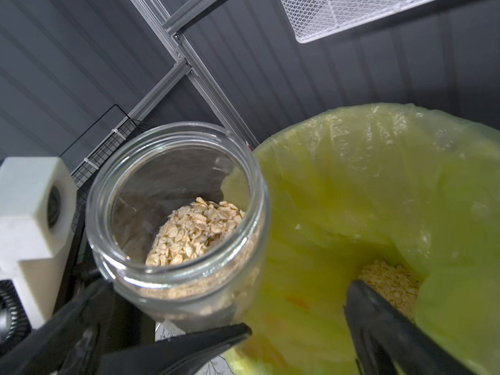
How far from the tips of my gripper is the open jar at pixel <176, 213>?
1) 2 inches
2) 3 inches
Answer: 2)
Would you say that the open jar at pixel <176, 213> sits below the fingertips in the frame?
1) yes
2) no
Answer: 2)
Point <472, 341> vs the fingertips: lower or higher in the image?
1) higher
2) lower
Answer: 2)
